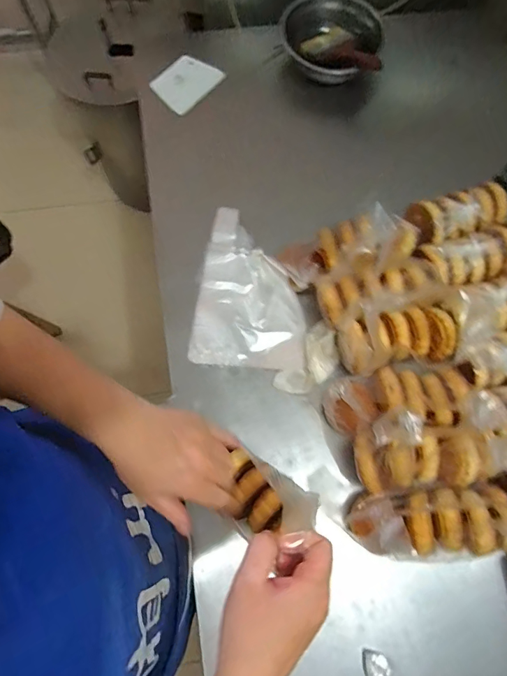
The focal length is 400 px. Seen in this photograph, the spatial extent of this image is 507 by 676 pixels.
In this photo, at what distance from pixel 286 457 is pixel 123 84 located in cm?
119.3

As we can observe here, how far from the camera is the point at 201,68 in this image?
806 mm

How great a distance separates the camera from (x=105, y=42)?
3.775ft

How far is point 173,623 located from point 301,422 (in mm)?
299

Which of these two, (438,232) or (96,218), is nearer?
(438,232)

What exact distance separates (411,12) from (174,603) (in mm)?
1213

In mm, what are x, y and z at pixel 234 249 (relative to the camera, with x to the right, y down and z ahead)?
(-33, -151, 690)

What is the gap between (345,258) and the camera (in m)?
0.540

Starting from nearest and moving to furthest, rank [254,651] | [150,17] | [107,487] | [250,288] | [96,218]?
[254,651] < [107,487] < [250,288] < [150,17] < [96,218]

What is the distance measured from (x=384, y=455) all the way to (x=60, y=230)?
1523mm

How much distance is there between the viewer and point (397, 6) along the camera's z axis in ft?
2.921

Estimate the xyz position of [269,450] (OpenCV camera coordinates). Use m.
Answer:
(0.025, 0.169, 0.604)

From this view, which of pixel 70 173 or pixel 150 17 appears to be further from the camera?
pixel 70 173

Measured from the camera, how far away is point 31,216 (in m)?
1.587

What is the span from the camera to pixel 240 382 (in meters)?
0.626

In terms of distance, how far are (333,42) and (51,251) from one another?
3.963 ft

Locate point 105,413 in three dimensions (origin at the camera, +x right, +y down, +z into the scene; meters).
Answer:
(-0.131, 0.067, 0.357)

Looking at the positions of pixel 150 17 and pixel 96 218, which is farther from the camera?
pixel 96 218

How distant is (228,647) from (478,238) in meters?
0.622

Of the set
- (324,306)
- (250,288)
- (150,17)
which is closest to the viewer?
(324,306)

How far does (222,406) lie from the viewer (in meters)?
0.620

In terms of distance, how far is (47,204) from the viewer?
162.9 centimetres

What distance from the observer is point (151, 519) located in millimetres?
408
